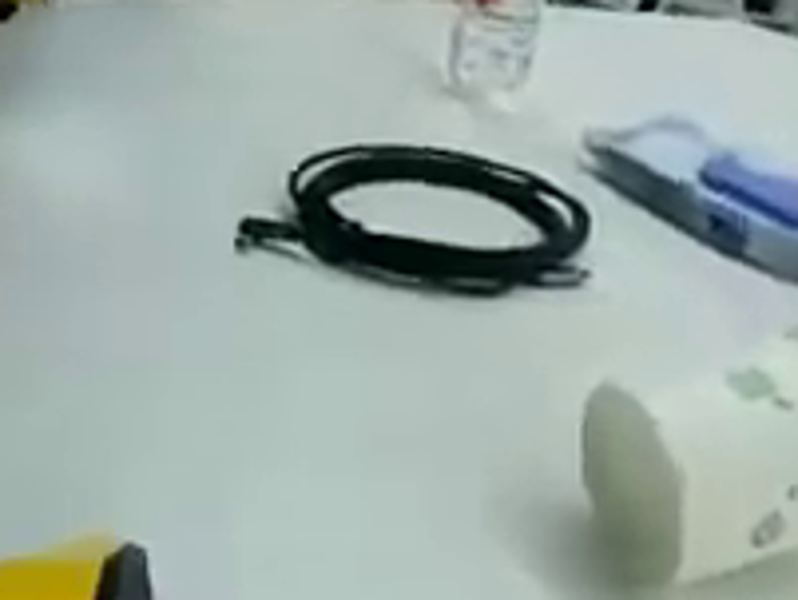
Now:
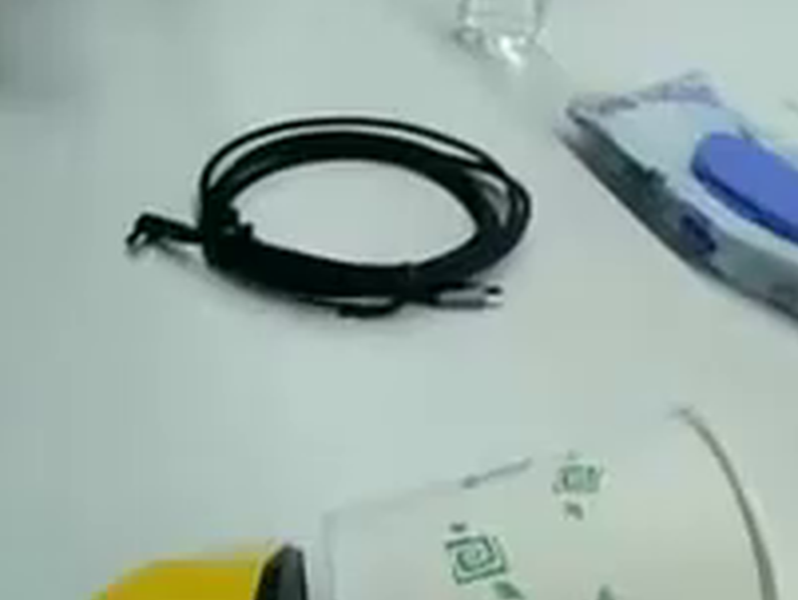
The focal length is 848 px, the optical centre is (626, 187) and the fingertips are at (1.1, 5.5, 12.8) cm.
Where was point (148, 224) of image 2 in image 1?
[252, 226]
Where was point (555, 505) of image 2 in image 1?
out of view
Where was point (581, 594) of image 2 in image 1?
out of view
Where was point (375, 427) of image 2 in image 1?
[532, 372]
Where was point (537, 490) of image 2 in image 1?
[774, 340]
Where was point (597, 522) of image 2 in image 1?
out of view
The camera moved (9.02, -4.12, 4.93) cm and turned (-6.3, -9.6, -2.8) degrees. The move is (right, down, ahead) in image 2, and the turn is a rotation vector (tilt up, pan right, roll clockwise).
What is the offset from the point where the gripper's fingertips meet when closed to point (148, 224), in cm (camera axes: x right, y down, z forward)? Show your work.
Same point in image 1: (252, 226)
Lens distortion: too large to triangulate
Estimated depth: about 28.7 cm
Right of the camera: about -18.3 cm
Down from the camera: about 1.4 cm
From the fingertips = (right, down, depth) - fingertips = (-18.3, 1.4, 28.7) - (1.1, 5.5, 12.8) = (-19.4, -4.1, 15.9) cm
If I closed now, would that point be between the fingertips? no
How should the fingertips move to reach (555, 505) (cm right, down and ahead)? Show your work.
Same point in image 1: out of view, so can't triangulate
Estimated depth: about 15.6 cm
Right of the camera: about -1.4 cm
Down from the camera: about 6.2 cm
From the fingertips = (right, down, depth) - fingertips = (-1.4, 6.2, 15.6) - (1.1, 5.5, 12.8) = (-2.5, 0.7, 2.8) cm
If I closed now, would that point be between the fingertips? no
